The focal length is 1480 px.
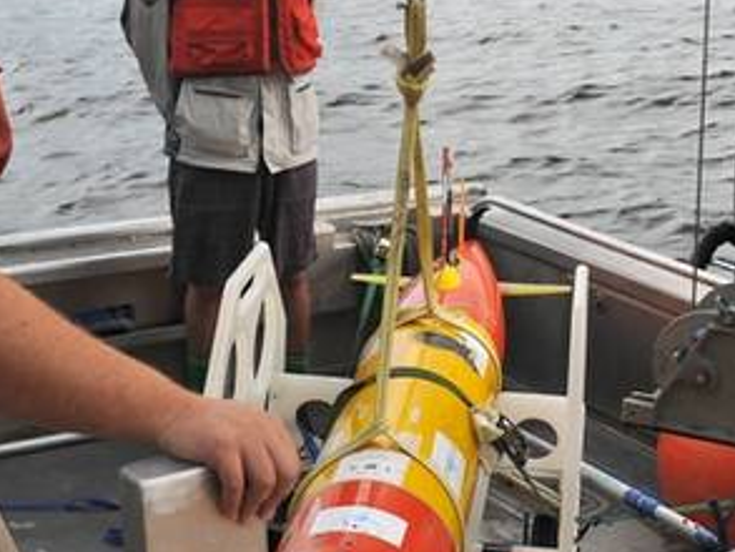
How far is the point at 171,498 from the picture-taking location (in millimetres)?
1577

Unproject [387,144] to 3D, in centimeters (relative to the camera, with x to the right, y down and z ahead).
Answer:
(18, -117, 1306)

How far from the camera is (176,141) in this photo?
4442 millimetres

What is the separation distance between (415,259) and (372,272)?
0.18 m

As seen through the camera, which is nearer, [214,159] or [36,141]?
[214,159]

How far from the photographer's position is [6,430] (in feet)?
14.7

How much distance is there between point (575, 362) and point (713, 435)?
0.62m

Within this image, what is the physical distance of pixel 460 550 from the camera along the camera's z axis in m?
3.25

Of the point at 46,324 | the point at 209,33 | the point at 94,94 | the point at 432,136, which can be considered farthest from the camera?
the point at 94,94

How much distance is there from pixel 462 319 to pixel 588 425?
0.89 m

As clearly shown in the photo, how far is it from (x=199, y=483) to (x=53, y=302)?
3.02 m

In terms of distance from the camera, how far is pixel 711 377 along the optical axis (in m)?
3.08

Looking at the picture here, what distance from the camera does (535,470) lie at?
3637mm

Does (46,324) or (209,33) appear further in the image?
(209,33)

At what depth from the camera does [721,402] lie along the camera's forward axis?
3.09 m

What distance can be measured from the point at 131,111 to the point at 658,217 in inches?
253

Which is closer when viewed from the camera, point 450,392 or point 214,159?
point 450,392

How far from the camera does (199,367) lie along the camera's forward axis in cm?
452

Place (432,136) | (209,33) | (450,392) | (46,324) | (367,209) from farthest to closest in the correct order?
(432,136) > (367,209) > (209,33) > (450,392) > (46,324)

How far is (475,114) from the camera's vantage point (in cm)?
1399

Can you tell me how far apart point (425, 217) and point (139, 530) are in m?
1.96

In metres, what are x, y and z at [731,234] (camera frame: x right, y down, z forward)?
(1.30, -0.15, 5.23)

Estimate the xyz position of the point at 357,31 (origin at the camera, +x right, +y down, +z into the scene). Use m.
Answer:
(-0.13, -3.20, 19.24)
